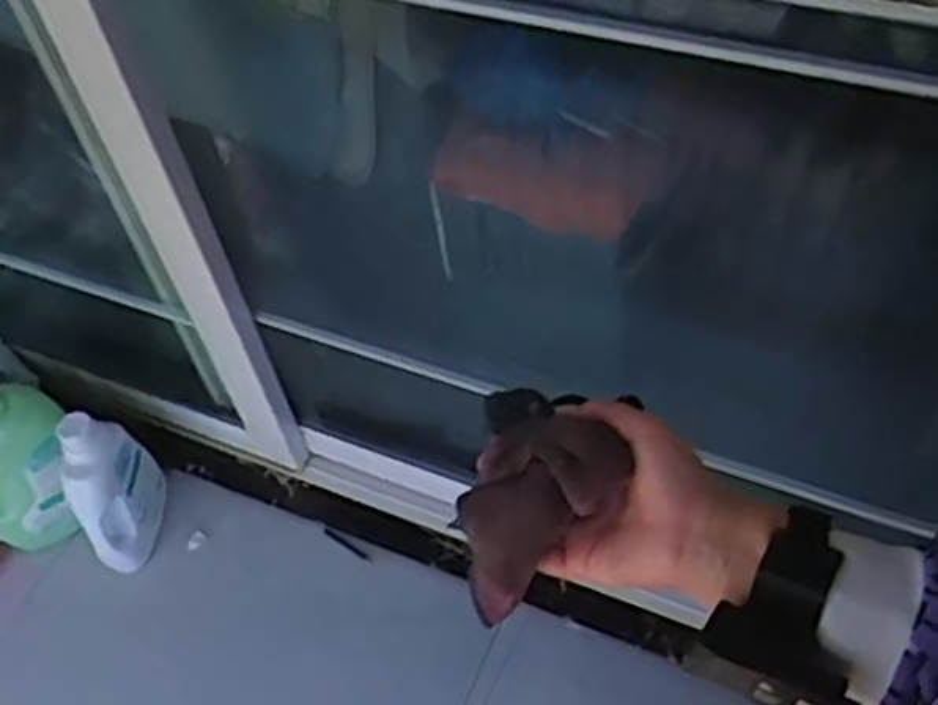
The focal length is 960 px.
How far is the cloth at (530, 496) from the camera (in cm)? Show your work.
Edges: (515, 388), (492, 627)
True size ≈ 14.0 cm
Size in pixels = sqrt((515 - 492)^2 + (627 - 388)^2) = 240 px
Distance from the camera = focal length * true size / size in pixels = 960 * 14.0 / 240 = 56.0 cm
